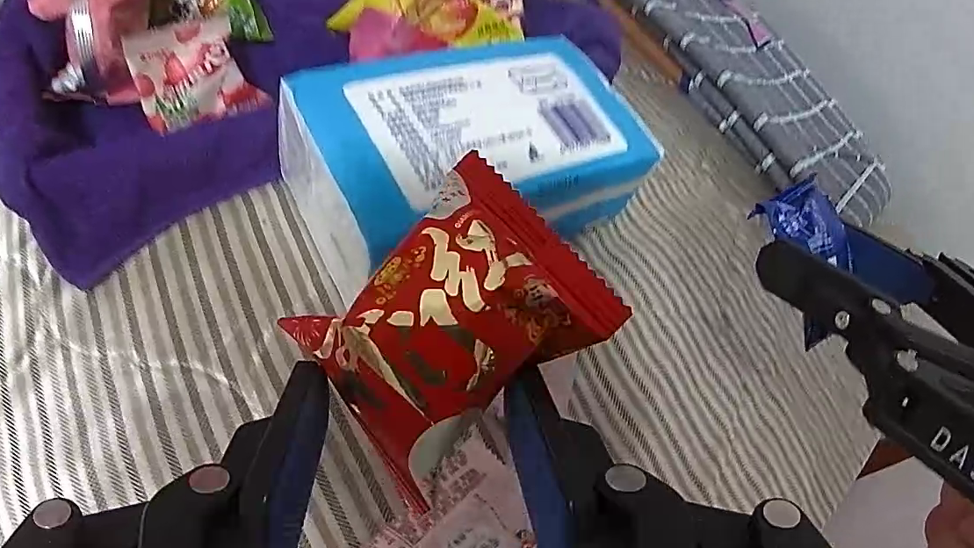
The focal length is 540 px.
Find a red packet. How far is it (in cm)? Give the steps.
Position in the image: (479, 293)
Opposite edges: (353, 415), (550, 229)
Size in the image = √((550 - 353)² + (415 - 229)²) = 271 px
Actual size ≈ 5.9 cm
Distance = focal length · actual size / size in the image = 540 · 5.9 / 271 = 11.8 cm
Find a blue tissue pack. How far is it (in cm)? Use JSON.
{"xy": [372, 139], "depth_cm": 19.5}
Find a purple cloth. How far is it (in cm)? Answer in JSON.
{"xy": [95, 182], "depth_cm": 19.1}
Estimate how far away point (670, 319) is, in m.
0.25
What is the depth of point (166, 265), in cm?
21.3
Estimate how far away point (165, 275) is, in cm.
21.1
